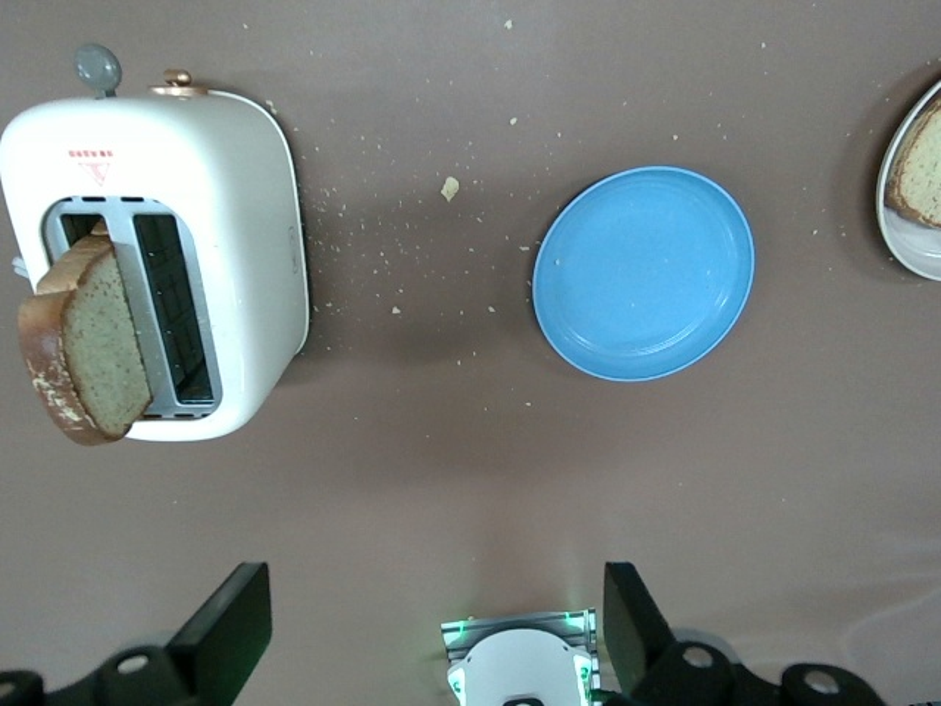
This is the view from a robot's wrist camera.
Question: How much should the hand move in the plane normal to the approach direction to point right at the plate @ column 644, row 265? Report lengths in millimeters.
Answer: It's 163 millimeters right and 116 millimeters up.

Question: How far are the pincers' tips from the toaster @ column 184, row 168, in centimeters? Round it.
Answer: 28 centimeters, roughly.

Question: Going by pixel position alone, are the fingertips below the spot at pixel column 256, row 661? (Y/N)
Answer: N.

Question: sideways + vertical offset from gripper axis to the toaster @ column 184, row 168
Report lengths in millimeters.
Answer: Move 156 millimeters left and 157 millimeters up.

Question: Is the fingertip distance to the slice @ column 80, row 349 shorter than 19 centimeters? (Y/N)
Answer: N

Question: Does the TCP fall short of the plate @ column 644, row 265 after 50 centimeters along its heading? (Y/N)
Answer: N

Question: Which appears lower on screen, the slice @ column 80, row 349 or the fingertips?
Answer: The fingertips are lower in the image.

